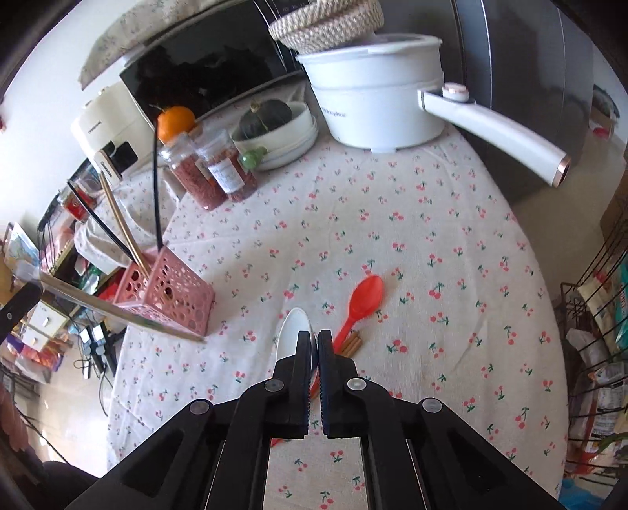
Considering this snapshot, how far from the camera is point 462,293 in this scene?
199mm

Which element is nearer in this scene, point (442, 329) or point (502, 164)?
point (442, 329)

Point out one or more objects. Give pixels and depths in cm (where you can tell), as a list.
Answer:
- white spoon (293, 334)
- tabletop (432, 243): 23.7 cm

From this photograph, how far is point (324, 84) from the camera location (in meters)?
0.27

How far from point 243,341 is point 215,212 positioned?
0.25m

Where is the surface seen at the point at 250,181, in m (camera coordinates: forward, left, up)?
(0.369, 0.108, 0.156)

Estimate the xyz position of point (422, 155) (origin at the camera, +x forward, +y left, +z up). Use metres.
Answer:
(0.311, -0.162, 0.184)

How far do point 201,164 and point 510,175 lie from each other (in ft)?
2.28

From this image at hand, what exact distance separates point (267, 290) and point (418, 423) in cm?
23.0

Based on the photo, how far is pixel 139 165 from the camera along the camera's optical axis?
0.48 meters

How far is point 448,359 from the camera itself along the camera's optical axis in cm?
17.4

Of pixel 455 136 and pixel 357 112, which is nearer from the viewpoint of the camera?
pixel 357 112

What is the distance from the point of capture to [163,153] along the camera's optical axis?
0.29 meters

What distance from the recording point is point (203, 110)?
41.6 cm

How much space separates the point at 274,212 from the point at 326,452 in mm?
303

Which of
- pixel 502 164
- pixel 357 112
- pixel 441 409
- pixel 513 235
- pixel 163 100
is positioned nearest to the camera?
pixel 441 409

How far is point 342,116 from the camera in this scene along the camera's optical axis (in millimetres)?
303

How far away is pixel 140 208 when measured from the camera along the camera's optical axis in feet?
1.71
